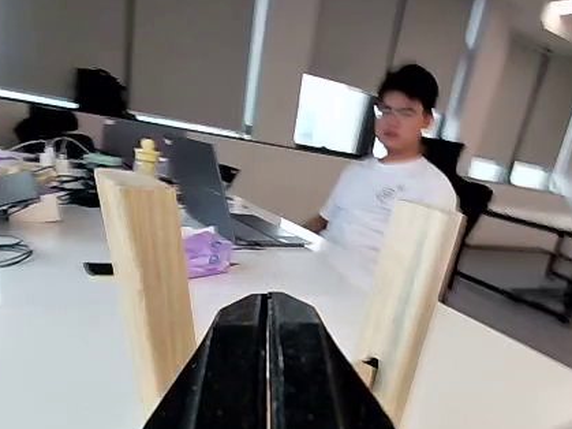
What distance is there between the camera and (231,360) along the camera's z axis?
0.214 feet

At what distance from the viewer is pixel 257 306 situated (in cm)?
8.5

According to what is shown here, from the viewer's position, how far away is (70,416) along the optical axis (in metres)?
0.321

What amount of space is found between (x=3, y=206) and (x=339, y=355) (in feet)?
2.839

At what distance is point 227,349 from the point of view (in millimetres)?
68

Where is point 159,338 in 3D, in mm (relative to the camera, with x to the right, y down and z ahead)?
(-47, 45, 145)

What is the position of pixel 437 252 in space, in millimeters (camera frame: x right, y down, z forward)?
(83, 21, 233)

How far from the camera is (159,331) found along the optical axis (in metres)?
0.144

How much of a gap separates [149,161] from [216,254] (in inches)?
26.73

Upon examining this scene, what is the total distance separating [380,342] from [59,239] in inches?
28.96

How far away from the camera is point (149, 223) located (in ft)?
0.461

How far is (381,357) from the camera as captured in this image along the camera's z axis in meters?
0.238

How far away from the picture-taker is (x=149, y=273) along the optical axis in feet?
0.463

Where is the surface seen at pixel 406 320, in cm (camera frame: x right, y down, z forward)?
(6.8, 6.0, 23.2)

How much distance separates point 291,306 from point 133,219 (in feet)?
0.248

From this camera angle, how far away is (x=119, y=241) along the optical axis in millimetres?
144
